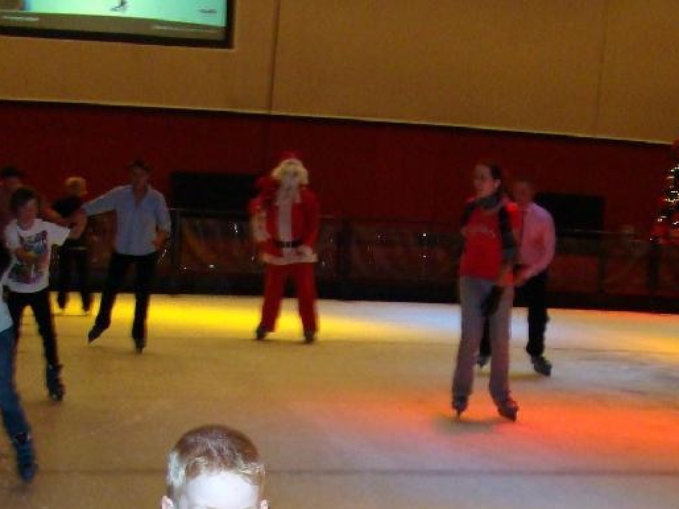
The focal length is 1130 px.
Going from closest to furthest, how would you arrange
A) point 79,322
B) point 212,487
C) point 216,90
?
point 212,487
point 79,322
point 216,90

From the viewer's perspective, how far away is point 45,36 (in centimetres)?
1916

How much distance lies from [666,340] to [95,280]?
7625 millimetres

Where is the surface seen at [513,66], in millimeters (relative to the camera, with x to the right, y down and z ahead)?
(3251, -3510, 21144)

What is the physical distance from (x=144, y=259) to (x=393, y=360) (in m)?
2.41

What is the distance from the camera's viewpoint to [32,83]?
19.4 meters

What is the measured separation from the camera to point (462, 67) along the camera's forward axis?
2093cm

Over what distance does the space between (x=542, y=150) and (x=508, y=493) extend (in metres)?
16.8

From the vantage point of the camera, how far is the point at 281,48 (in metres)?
20.1

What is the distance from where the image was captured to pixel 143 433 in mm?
6589

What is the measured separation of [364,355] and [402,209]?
11.4m

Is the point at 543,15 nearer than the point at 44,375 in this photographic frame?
No

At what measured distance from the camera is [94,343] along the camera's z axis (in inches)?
401

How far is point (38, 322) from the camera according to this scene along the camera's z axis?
702 cm

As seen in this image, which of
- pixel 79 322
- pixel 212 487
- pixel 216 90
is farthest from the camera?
pixel 216 90

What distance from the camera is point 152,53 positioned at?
64.2ft

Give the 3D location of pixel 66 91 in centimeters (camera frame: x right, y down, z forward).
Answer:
(-474, -283, 1954)

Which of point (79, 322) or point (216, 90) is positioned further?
point (216, 90)

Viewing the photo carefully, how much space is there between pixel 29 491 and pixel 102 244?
10586mm

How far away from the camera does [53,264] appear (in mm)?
15125

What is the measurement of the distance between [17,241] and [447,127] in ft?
50.1

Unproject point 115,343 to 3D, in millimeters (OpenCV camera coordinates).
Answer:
(-2044, 812, 10268)

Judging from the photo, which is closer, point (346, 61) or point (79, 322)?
point (79, 322)
